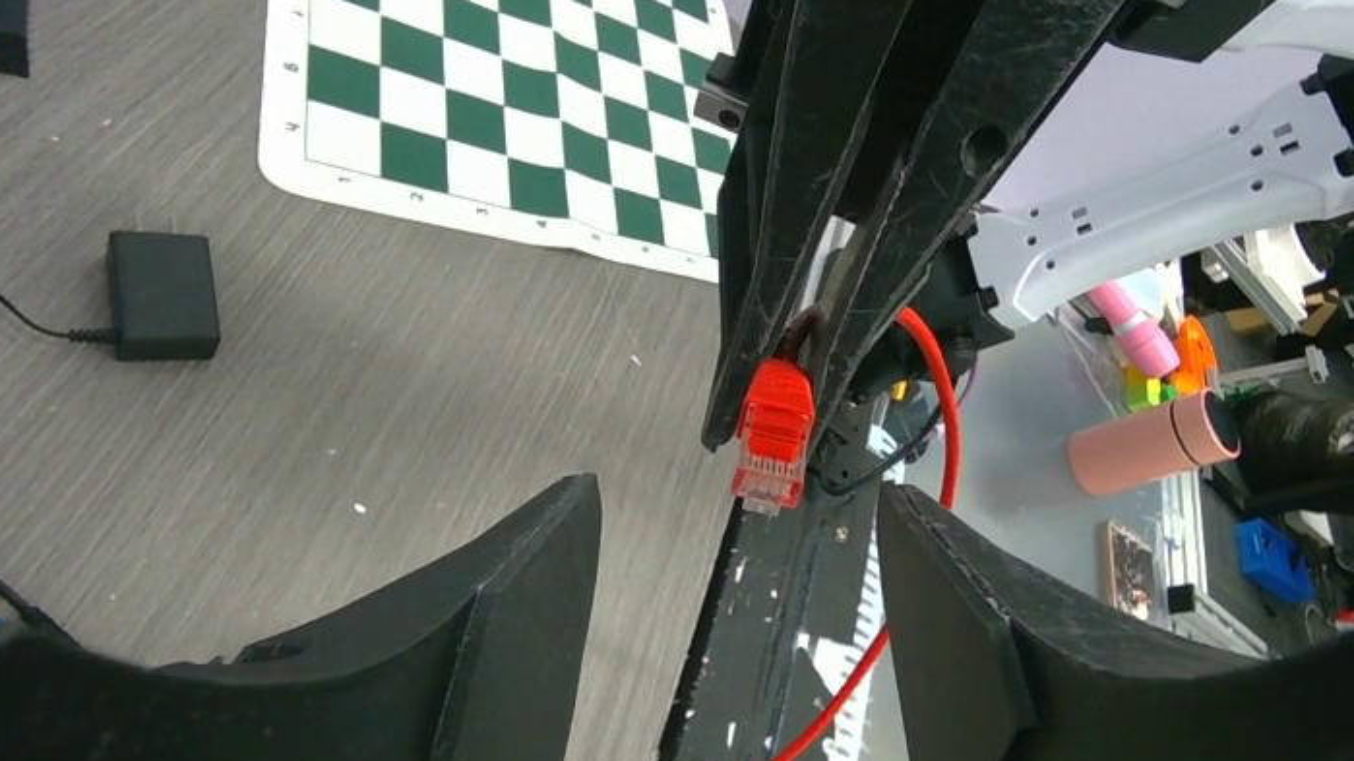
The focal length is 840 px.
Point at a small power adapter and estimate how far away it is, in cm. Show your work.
Location: (159, 264)
Opposite edges: (161, 233), (165, 359)
Size in the image = √((165 − 161)² + (359 − 233)²) = 126 px
Physical size ≈ 5.3 cm
Distance = focal length × physical size ÷ size in the image = 840 × 5.3 ÷ 126 = 35.3 cm
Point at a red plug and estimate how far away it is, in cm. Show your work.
Location: (781, 413)
Opposite edges: (761, 511), (788, 361)
Size in the image = √((788 − 761)² + (511 − 361)²) = 152 px
Physical size ≈ 3.2 cm
Distance = focal length × physical size ÷ size in the image = 840 × 3.2 ÷ 152 = 17.7 cm
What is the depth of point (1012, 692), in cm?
7.0
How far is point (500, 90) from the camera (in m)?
0.522
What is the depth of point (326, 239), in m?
0.420
